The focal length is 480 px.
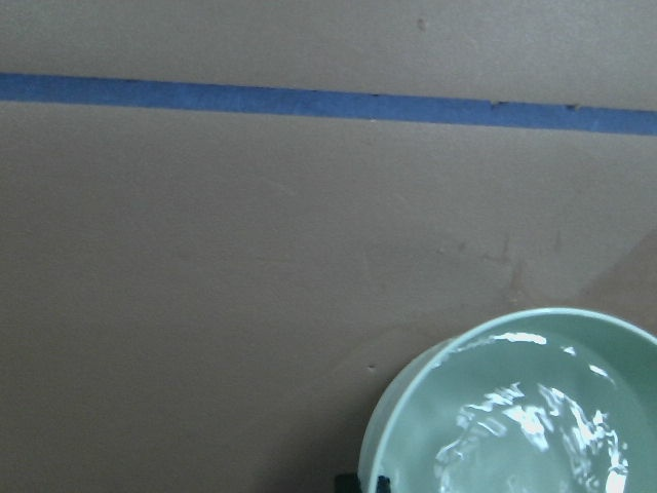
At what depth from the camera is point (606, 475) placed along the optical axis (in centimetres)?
17.5

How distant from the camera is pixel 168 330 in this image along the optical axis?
0.546 feet

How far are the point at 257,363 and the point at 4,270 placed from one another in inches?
3.60

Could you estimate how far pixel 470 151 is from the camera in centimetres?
18.0

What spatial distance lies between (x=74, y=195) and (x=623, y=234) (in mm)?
204

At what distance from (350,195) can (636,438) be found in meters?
0.14

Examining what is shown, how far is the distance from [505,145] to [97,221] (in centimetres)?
15.1

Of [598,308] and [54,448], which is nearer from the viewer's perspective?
[54,448]

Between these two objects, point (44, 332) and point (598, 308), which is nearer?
point (44, 332)

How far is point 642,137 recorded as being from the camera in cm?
18.7

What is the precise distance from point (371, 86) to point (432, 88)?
2.3 cm

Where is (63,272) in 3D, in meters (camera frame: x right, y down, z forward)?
(-0.091, 0.008, 0.164)

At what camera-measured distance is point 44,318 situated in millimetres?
163

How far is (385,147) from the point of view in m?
0.18

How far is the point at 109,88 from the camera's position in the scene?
167 millimetres

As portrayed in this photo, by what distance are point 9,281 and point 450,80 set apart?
0.17 metres

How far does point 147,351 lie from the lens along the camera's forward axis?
166 millimetres

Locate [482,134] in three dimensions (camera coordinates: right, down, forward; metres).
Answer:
(0.058, -0.044, 0.181)

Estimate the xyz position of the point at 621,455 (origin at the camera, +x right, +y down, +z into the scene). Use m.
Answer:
(0.108, 0.076, 0.175)

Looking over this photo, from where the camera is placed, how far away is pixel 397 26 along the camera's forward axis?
178mm
